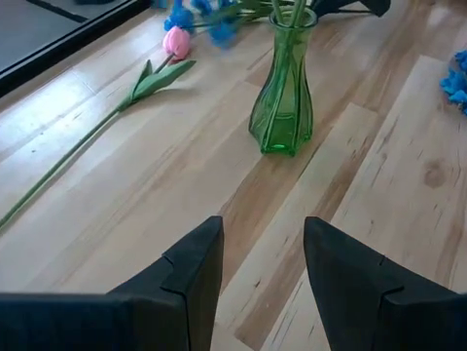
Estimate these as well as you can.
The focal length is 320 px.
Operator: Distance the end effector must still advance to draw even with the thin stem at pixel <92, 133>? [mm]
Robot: Approx. 245 millimetres
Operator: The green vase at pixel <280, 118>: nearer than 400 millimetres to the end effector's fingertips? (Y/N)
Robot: Y
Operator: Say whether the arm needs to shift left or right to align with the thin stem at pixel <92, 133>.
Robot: Left
